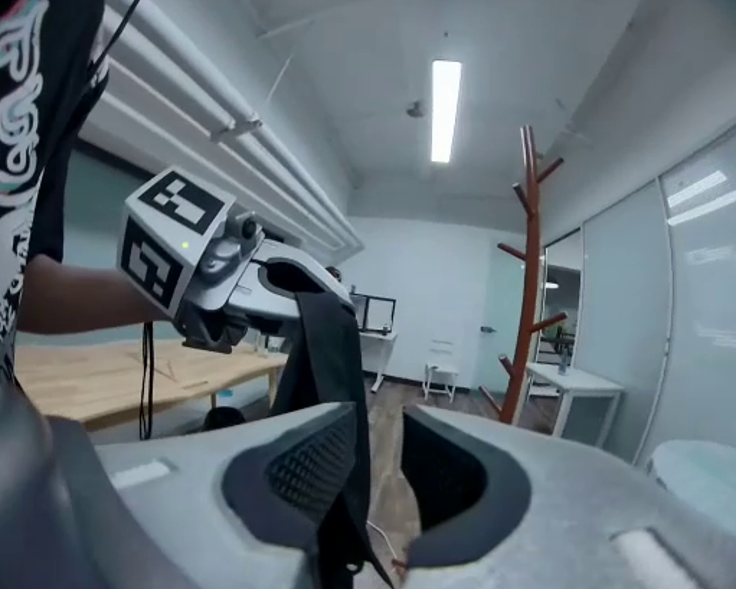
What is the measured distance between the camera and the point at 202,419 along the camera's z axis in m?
1.303

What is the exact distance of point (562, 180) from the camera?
6.898ft

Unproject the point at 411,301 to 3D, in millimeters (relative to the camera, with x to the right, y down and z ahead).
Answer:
(642, 106, 3185)

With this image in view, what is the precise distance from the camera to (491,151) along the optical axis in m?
2.381

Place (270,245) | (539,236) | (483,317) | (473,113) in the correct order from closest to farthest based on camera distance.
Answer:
(270,245)
(539,236)
(473,113)
(483,317)

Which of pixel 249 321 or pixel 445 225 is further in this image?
pixel 445 225

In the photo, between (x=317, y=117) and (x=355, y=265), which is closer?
(x=317, y=117)

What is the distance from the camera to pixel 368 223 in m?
3.465

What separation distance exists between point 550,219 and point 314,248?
3.446 m

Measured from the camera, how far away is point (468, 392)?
2.861m

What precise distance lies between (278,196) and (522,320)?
2065mm

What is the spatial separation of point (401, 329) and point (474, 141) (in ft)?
9.108

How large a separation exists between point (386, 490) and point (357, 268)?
2.893 metres

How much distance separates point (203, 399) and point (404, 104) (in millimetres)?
3478

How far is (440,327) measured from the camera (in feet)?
9.984

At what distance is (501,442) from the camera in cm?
5.8

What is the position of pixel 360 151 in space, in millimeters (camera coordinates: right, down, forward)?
(-115, -2079, 2864)

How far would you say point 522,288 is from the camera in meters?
2.778

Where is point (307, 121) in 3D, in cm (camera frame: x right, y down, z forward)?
(-68.3, -193.0, 203.7)

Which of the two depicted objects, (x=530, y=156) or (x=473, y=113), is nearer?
(x=530, y=156)

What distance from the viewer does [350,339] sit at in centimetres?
18.8

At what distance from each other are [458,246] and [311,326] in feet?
10.807

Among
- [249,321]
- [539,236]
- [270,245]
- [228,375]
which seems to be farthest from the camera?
[228,375]
